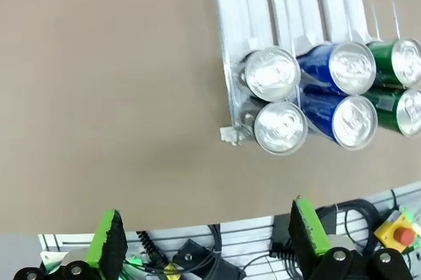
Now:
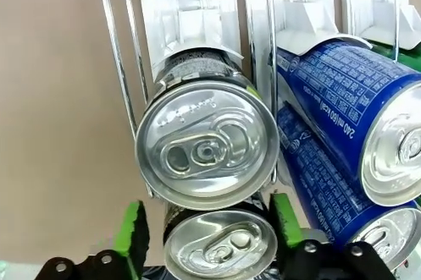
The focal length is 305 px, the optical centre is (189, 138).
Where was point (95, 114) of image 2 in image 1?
[195, 103]
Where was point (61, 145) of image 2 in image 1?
[170, 124]
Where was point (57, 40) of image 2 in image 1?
[176, 59]
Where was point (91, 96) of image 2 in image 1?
[194, 92]
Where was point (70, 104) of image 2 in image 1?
[180, 97]
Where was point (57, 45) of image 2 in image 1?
[175, 62]
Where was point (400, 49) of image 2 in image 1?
hidden
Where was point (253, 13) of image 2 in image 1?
[281, 46]
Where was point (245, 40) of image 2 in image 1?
hidden
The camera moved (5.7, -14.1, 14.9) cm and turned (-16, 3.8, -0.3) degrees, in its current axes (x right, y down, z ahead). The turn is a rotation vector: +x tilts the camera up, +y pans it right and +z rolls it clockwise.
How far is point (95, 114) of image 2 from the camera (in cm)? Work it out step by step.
Match in image 1: (195, 103)
Lens distortion: small
Without the rotation = (195, 103) rotated by (16, -3.8, 0.3) degrees = (175, 11)
Shift in y = 11 - 114 = -103 px
Pixels from centre = 11 - 138 = -127 px
Depth = (focal length * move down - pixels from centre * move ahead) / shift = (305 * (-14.1) - (-127) * 14.9) / (-103) = (-4300.5 - (-1892.3)) / (-103) = -2408.2 / (-103) = 23.4 cm
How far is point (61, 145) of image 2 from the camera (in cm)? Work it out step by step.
Match in image 1: (170, 124)
Lens distortion: too large to triangulate
Depth: about 24.8 cm
